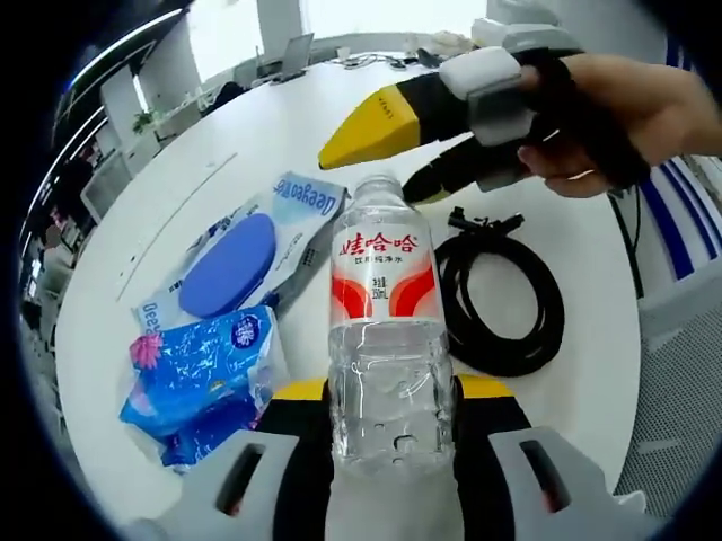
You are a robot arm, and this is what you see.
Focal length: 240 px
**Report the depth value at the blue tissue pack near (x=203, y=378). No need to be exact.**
0.10 m

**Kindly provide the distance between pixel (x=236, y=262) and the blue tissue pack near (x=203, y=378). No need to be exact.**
0.10 m

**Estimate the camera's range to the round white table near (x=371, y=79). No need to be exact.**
0.49 m

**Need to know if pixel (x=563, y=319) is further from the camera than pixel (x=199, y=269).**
no

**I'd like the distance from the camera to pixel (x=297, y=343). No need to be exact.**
0.14 m

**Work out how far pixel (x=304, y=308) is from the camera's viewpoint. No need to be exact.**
0.15 m

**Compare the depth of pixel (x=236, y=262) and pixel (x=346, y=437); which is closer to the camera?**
pixel (x=346, y=437)

